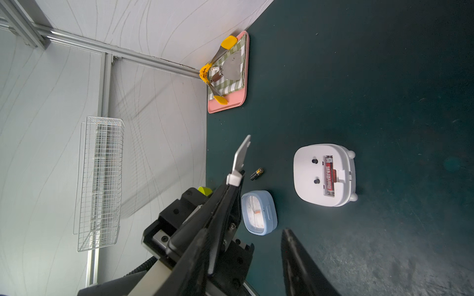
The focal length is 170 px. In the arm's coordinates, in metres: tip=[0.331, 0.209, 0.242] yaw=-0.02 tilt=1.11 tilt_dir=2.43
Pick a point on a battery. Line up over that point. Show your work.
Battery: pixel (329, 172)
Spot straight below the gripper: (389, 203)
Offset right in the picture ≈ -0.053 m
Offset up in the picture ≈ 0.038 m
Picture right, in the arm's axes = (cos(yaw), sin(yaw)) = (cos(-0.02), sin(-0.02)) = (1.000, -0.020)
Picture up, in the arm's axes = (-sin(yaw), cos(yaw)) = (0.020, 1.000)
Move = offset right · picture right + offset up · picture up = -0.053 · (1.000, -0.020) + 0.038 · (0.020, 1.000) = (-0.052, 0.039) m
Target = tip + move = (0.331, 0.209) + (-0.052, 0.039) = (0.279, 0.248) m
Distance to move = √((-0.052)² + 0.039²) = 0.065 m
Already lined up (within 0.02 m)? 0.065 ≥ 0.02, so no
